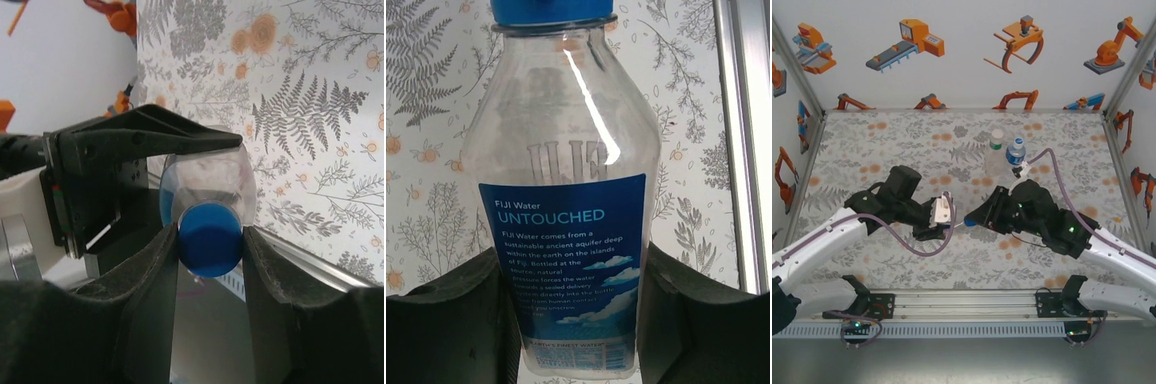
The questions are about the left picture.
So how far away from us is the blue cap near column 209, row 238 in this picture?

13.6 cm

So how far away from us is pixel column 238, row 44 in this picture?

42.6 cm

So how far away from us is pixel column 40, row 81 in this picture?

65.3 cm

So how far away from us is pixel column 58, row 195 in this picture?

18.1 cm

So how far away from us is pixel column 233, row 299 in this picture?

52.4 cm

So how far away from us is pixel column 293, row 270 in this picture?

8.9 cm

